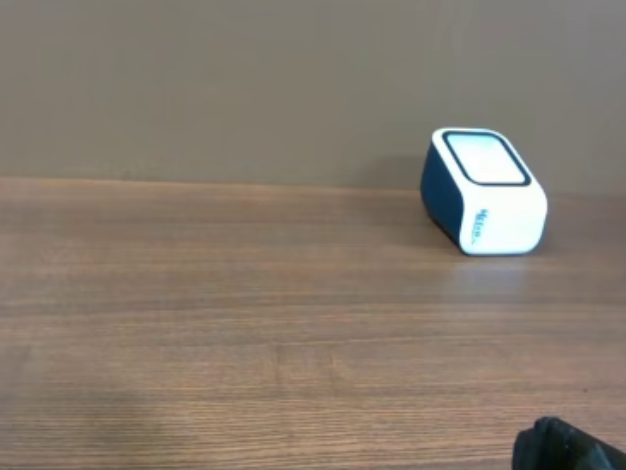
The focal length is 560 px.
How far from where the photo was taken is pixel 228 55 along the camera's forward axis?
557mm

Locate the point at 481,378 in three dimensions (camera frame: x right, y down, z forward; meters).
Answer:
(0.114, 0.098, 0.391)

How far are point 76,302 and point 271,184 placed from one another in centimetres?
29.1

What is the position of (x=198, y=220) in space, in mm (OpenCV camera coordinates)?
(-113, -14, 539)

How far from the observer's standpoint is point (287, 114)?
600 millimetres

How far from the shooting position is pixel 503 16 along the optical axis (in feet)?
1.955

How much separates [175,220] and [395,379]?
0.269 metres

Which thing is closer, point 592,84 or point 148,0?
point 148,0

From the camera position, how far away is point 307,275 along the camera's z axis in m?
0.477

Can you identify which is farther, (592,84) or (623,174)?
(623,174)

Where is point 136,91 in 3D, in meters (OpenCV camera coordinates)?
(-0.180, -0.146, 0.556)

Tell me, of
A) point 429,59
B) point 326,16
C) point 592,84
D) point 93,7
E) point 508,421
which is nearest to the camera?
point 508,421

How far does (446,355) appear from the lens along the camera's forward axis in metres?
0.406

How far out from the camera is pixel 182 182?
2.008 feet

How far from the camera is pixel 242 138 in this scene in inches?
23.73

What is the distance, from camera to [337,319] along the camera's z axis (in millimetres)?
427

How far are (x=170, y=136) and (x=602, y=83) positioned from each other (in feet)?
1.591

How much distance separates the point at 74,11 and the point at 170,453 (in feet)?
1.372

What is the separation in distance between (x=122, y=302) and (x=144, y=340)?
0.048 m

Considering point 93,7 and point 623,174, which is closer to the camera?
point 93,7

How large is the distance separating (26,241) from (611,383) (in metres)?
0.471

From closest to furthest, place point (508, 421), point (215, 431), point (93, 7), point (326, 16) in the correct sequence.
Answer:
point (215, 431), point (508, 421), point (93, 7), point (326, 16)

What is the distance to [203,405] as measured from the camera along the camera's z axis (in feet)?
1.079
